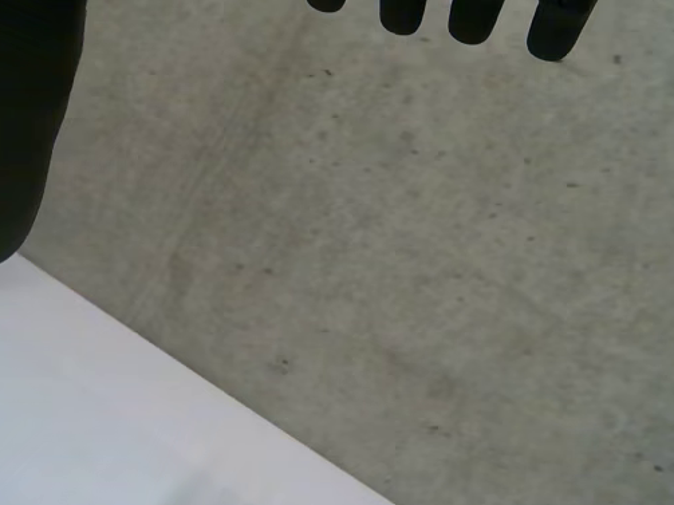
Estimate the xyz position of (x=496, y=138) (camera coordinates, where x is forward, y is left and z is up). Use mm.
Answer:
(636, -190, 137)

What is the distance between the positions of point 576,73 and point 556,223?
17.7 cm

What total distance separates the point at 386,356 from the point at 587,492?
27.8cm

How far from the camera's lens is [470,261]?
65.0 cm

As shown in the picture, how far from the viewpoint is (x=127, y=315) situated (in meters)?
0.712

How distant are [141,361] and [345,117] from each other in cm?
39.4

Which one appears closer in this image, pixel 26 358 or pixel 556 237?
pixel 26 358

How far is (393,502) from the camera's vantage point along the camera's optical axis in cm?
67.8

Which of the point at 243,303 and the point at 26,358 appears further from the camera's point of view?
the point at 243,303

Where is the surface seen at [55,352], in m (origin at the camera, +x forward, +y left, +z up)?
(0.555, 0.302, -0.108)

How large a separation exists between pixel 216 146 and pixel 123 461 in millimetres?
390

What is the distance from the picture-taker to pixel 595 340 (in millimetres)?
638

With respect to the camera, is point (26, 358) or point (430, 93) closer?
point (26, 358)

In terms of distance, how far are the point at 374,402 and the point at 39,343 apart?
0.396 meters

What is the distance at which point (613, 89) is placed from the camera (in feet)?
2.020

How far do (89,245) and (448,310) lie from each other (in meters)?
0.488

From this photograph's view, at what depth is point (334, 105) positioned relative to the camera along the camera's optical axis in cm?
65.7

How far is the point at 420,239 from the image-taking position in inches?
25.81

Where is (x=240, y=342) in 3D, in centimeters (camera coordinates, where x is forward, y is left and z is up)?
(69.4, 12.7, -11.7)

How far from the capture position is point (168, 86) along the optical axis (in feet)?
2.236

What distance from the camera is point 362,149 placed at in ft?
2.154
